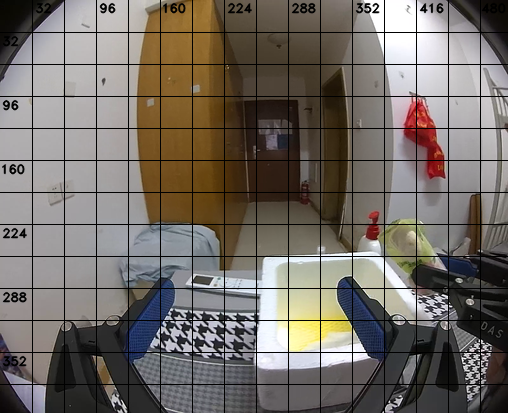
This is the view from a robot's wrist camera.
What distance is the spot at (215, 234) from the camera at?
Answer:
54.7 in.
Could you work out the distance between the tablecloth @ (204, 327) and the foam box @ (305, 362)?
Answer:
10.7 in.
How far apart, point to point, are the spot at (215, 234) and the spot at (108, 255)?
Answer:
30.0 in.
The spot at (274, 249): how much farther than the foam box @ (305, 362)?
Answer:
79.5 in.
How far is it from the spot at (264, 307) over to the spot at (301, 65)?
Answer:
141.8 in.
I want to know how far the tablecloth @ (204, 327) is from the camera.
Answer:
13.0 in.
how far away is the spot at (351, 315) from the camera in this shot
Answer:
3.4 in.
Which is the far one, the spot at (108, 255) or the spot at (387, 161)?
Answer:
The spot at (387, 161).
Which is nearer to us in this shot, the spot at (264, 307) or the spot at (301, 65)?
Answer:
The spot at (264, 307).
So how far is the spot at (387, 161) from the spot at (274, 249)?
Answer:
57.1 in.
